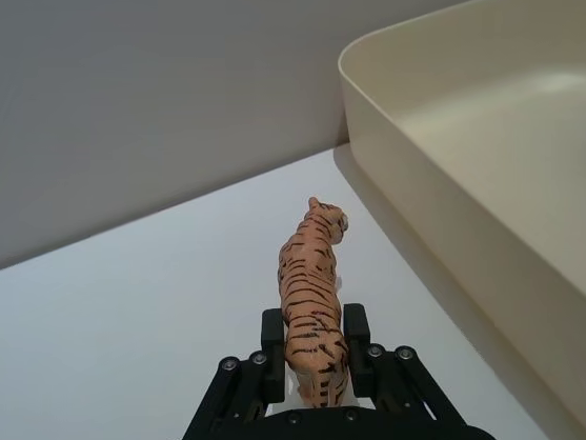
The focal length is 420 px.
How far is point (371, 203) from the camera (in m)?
0.297
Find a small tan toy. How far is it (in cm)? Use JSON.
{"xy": [317, 353], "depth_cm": 15.2}
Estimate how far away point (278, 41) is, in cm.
27.2
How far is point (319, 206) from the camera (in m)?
0.188
